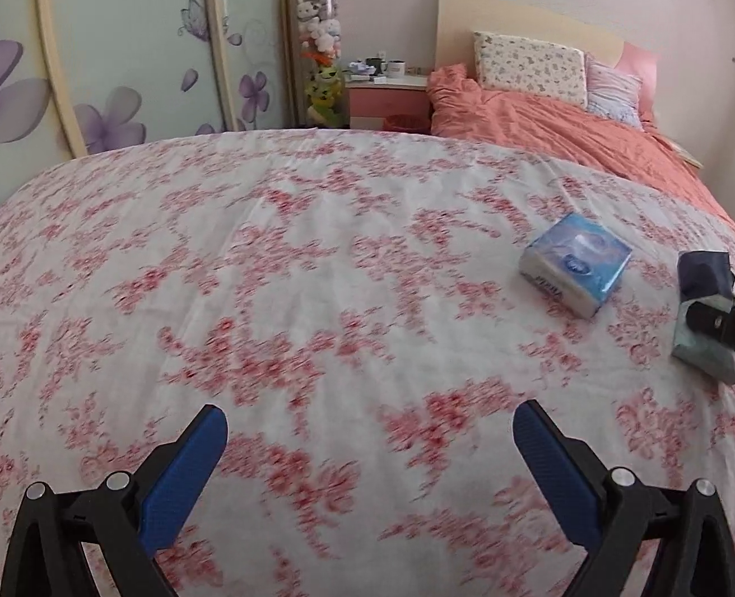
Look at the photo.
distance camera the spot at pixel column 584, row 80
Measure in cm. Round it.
~138 cm.
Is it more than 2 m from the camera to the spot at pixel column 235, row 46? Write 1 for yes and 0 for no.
0
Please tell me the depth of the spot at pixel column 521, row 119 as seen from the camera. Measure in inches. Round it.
~47 in.
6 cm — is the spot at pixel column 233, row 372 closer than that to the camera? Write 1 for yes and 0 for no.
0
